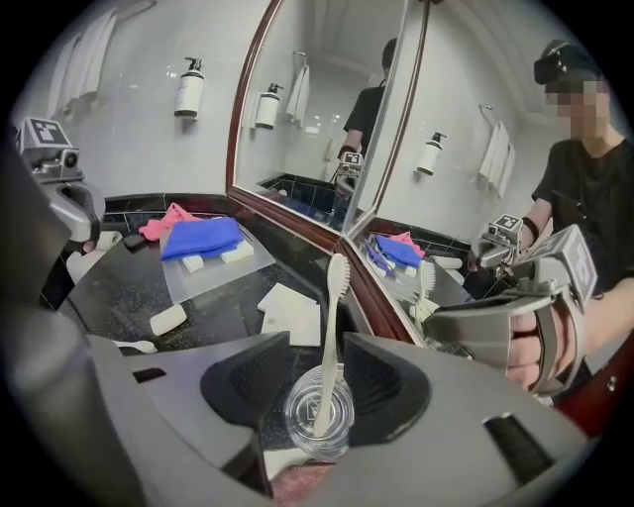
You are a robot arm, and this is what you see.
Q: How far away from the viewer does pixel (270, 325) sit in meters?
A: 0.202 m
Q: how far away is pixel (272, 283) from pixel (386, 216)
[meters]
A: 0.524 m
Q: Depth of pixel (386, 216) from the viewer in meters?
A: 0.580 m
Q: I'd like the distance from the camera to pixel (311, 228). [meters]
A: 0.257 m
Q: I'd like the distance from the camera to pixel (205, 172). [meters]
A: 0.343 m
